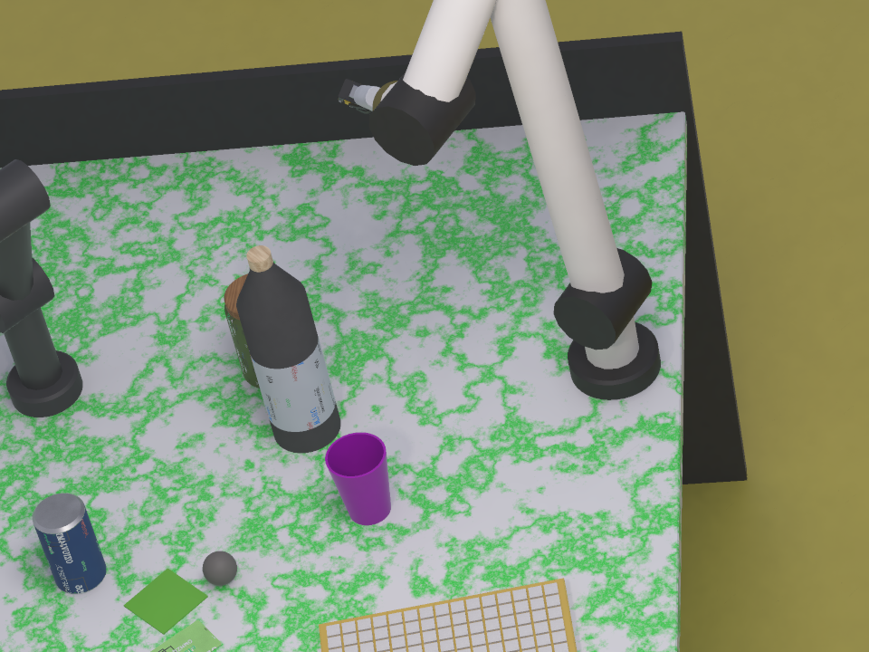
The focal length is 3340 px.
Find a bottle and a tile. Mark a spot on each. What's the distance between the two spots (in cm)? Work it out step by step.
Bottle: at (287, 356), depth ≈ 412.5 cm
Tile: at (166, 601), depth ≈ 410.4 cm
Offset across the image ≈ 33.6 cm
Depth offset = 412.5 - 410.4 = 2.1 cm
Straight-line distance = sqrt(offset across the image^2 + depth offset^2) = sqrt(33.6^2 + 2.1^2) = 33.7 cm
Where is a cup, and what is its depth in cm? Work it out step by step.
Position in the image: (361, 476)
Edges: (353, 433), (362, 524)
Span in pixels = sqrt((362 - 353)^2 + (524 - 433)^2) = 91 px
Physical span ≈ 11.4 cm
Depth = focal length * physical span / span in pixels = 3340 * 11.4 / 91 = 418.4 cm
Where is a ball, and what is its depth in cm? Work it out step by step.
Position in the image: (219, 568)
Edges: (219, 551), (219, 585)
Span in pixels = 585 - 551 = 34 px
Physical span ≈ 4.2 cm
Depth = focal length * physical span / span in pixels = 3340 * 4.2 / 34 = 412.6 cm
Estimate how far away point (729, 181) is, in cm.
559.0
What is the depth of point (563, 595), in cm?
399.0
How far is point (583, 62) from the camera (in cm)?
453.5
